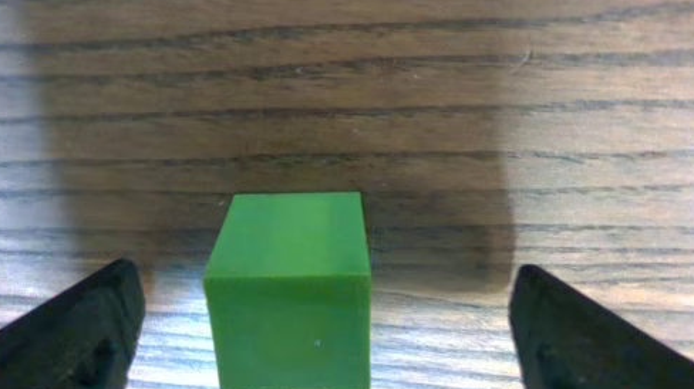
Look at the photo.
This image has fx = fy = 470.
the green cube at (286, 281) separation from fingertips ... 3.1 centimeters.
